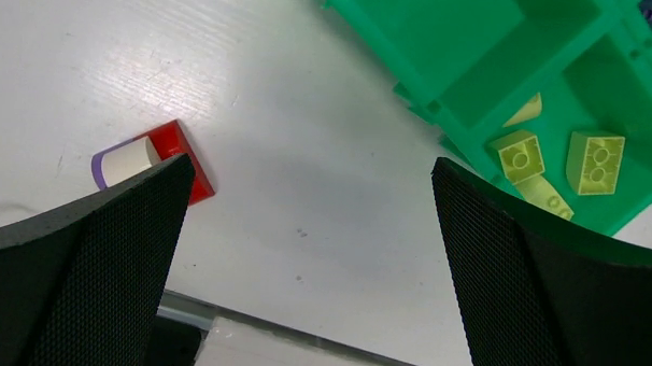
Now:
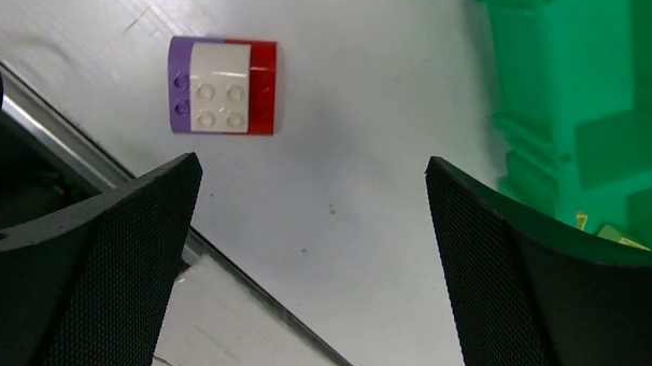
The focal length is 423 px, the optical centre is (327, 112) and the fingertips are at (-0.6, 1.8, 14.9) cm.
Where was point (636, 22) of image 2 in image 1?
out of view
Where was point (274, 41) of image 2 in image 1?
[174, 119]
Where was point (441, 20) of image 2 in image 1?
[303, 32]
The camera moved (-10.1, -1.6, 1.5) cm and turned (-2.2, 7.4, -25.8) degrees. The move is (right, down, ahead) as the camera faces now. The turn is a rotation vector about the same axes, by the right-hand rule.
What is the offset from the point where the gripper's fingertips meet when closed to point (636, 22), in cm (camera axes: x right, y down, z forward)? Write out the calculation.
Match in image 1: out of view, so can't triangulate
Depth ≈ 28.3 cm
Right of the camera ≈ 21.0 cm
Down from the camera ≈ -6.2 cm
Offset = (right, down, depth) - fingertips = (21.0, -6.2, 28.3) - (-0.6, 1.8, 14.9) = (21.6, -8.0, 13.4) cm
Between the fingers? no
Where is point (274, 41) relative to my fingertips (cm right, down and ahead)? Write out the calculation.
Match in image 1: (174, 119)
Lens distortion: small
Corrected for the turn = (174, 119) rotated by (2.2, -7.4, 25.8) degrees = (127, 19)
Shift in x = 127 - 274 = -147 px
Pixels from centre = 127 - 327 = -200 px
Depth = (focal length · move right - pixels from centre · move ahead) / shift = (423 · (-10.1) - (-200) · 1.5) / (-147) = (-4272.3 - (-300)) / (-147) = -3972.3 / (-147) = 27.0 cm
Right of the camera = (x - centre x) · depth / focal length = (274 - 327) · 27.0 / 423 = -3.4 cm
Down from the camera = (y - centre y) · depth / focal length = (41 - 112) · 27.0 / 423 = -4.5 cm
Offset = (right, down, depth) - fingertips = (-3.4, -4.5, 27.0) - (-0.6, 1.8, 14.9) = (-2.8, -6.3, 12.1) cm
Between the fingers? no
